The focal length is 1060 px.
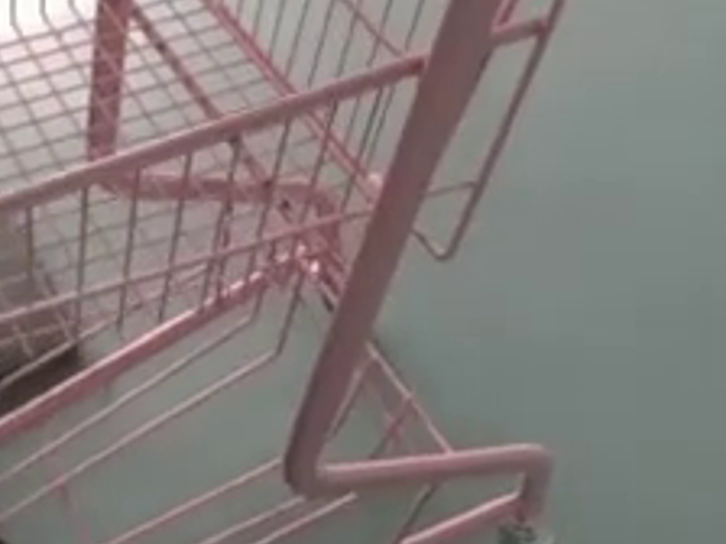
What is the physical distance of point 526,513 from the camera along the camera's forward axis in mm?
1105

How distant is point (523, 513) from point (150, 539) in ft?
1.283

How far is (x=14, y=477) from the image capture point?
116.0 cm

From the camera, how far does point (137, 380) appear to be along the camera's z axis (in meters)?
1.252

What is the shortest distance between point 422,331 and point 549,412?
0.596ft

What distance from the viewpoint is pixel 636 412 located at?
4.366ft

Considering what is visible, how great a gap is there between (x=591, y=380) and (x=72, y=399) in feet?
2.058

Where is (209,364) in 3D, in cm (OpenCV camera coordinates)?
(-19.1, 11.3, 128.6)

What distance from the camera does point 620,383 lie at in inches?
53.30

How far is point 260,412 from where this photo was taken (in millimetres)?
1241

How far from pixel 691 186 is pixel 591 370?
1.209 feet

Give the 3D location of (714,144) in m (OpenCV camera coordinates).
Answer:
(0.514, -0.190, 1.625)

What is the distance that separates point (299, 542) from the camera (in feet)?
3.850

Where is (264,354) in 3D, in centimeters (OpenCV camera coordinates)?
(-12.5, 10.1, 129.2)

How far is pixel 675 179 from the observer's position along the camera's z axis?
1.571m

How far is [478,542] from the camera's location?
3.975 ft

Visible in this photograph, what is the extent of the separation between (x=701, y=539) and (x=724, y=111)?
716 millimetres
